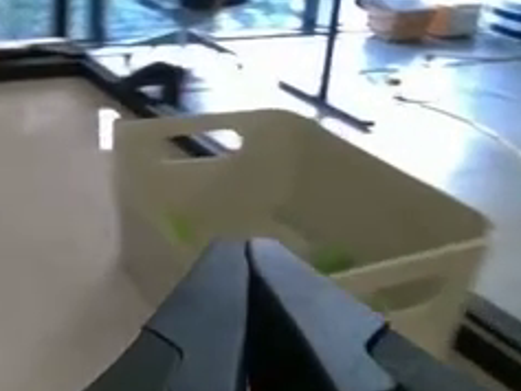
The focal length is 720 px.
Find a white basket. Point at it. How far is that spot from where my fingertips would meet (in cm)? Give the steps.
Where the fingertips would meet: pixel (256, 267), depth ≈ 10.9 cm
White basket: pixel (297, 190), depth ≈ 48.0 cm
Ahead = object depth - fingertip depth = 48.0 - 10.9 = 37.1 cm
Right of the fingertips ≈ 6.4 cm
Down from the fingertips ≈ 1.1 cm
Straight-line distance = √(ahead² + right² + down²) = √(37.1² + 6.4² + 1.1²) = 37.7 cm
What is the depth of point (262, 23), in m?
4.35
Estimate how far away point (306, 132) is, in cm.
46.9
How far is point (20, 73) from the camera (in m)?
0.78
